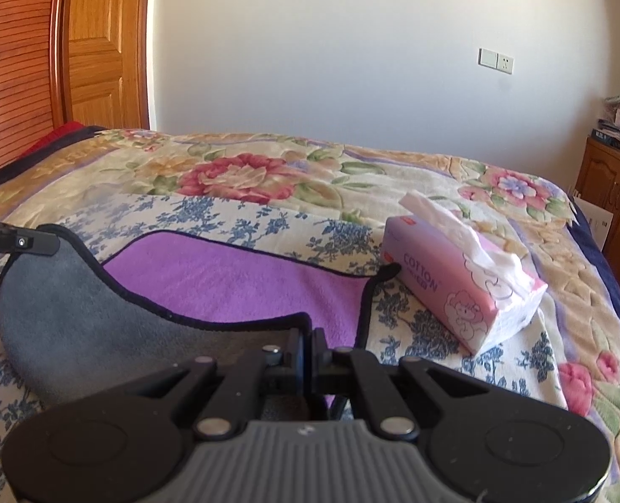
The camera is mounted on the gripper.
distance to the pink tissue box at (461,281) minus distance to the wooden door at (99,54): -94 cm
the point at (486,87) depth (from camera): 117 cm
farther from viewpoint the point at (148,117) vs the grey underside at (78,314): the point at (148,117)
